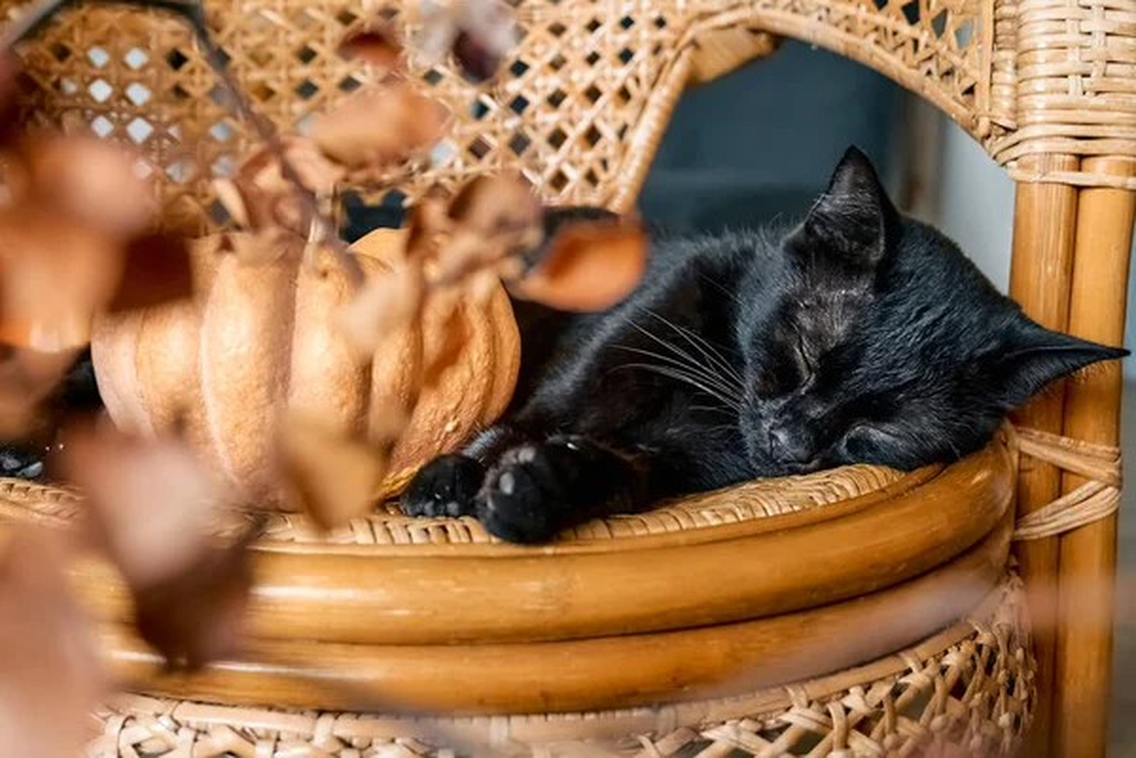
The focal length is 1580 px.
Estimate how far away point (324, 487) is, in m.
0.34
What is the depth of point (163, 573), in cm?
33.6
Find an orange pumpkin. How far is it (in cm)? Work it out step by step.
Pixel: (292, 366)
Edge pixels: (95, 362), (515, 370)
Apparent size = √((515 − 95)² + (370 − 362)²) = 420 px
True size ≈ 14.7 cm
Distance from the camera = focal length × true size ÷ apparent size = 1580 × 14.7 ÷ 420 = 55.3 cm
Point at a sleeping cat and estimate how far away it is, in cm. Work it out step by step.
Pixel: (754, 372)
Edge pixels: (402, 497), (1118, 349)
Apparent size = √((1118 − 402)² + (497 − 349)²) = 731 px
True size ≈ 32.1 cm
Distance from the camera = focal length × true size ÷ apparent size = 1580 × 32.1 ÷ 731 = 69.4 cm
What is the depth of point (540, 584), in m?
0.52
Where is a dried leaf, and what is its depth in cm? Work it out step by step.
Pixel: (163, 541)
Edge pixels: (103, 425), (226, 654)
Apparent size = √((226 − 103)² + (654 − 425)²) = 260 px
True size ≈ 5.5 cm
Distance from the camera = focal length × true size ÷ apparent size = 1580 × 5.5 ÷ 260 = 33.4 cm
